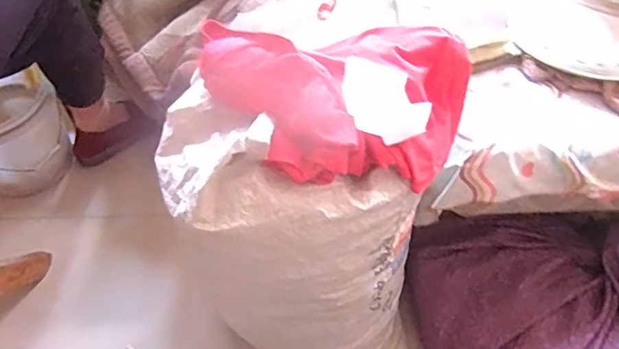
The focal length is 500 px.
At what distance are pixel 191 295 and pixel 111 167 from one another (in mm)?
443

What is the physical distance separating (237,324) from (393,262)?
29.6 centimetres

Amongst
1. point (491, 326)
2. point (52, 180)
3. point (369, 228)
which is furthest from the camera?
point (52, 180)

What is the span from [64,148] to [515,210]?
916mm

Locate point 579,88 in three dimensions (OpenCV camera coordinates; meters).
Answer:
(0.399, -0.126, 0.741)

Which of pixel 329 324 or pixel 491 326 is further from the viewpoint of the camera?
pixel 491 326

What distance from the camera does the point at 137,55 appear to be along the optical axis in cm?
101.6

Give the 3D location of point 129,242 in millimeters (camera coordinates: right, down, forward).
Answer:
(-376, 143, 1047)

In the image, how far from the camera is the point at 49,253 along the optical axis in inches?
39.70

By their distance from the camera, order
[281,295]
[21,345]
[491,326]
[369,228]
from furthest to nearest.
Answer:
[21,345]
[491,326]
[281,295]
[369,228]

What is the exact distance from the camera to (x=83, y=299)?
0.954 meters

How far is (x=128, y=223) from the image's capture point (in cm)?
108.8

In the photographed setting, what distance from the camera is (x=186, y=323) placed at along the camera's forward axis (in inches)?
34.40

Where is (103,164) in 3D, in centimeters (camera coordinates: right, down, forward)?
(-47.5, -2.3, 116.1)

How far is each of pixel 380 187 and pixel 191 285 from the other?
1.534 ft

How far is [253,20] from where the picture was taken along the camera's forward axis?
0.830 m

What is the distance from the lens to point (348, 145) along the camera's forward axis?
0.519 metres

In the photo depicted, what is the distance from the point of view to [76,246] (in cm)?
102.7

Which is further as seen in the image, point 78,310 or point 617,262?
point 78,310

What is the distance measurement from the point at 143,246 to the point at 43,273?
19.1 cm

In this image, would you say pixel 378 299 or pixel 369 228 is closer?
pixel 369 228

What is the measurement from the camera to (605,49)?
2.413 feet

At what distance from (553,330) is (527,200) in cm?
20.4
